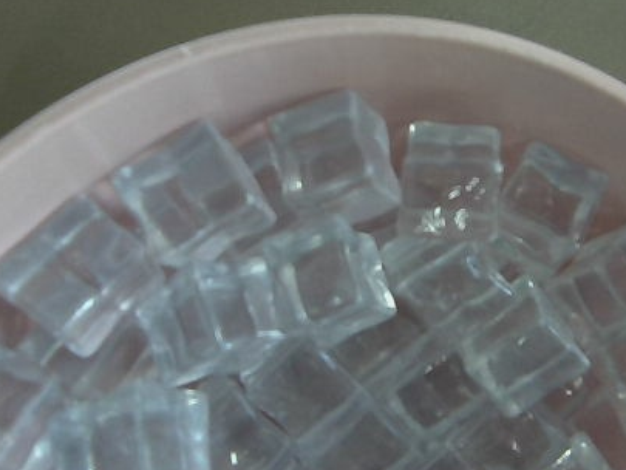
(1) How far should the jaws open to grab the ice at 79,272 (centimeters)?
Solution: It's about 2.4 centimeters across.
